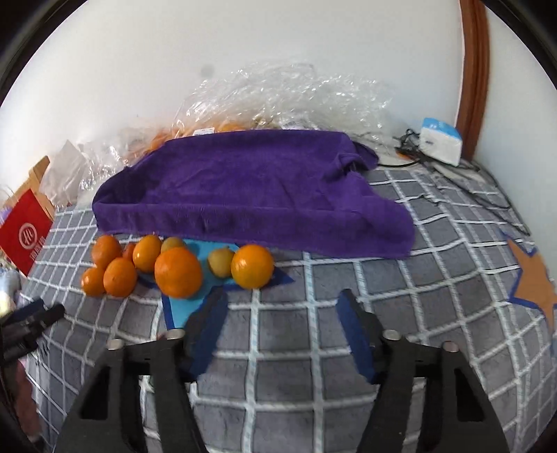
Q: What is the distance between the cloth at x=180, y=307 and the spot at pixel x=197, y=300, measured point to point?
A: 1.6 cm
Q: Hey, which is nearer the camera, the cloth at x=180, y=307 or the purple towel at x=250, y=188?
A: the cloth
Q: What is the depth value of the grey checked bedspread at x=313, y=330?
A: 13.9 cm
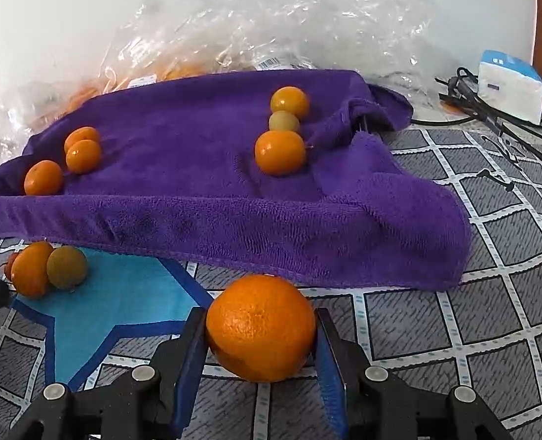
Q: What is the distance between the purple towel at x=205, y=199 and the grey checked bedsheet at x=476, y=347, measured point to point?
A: 14.3 cm
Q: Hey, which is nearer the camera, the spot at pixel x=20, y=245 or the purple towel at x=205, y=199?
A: the purple towel at x=205, y=199
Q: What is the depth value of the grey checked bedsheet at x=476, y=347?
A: 10.4 cm
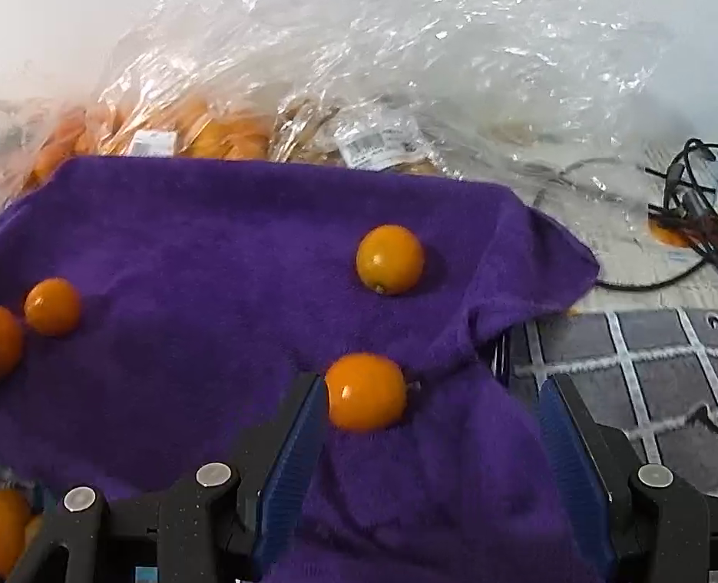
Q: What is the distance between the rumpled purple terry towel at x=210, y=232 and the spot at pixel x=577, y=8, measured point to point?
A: 28.0 cm
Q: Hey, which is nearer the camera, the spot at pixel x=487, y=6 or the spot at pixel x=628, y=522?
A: the spot at pixel x=628, y=522
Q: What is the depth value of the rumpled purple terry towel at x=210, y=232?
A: 28.6 cm
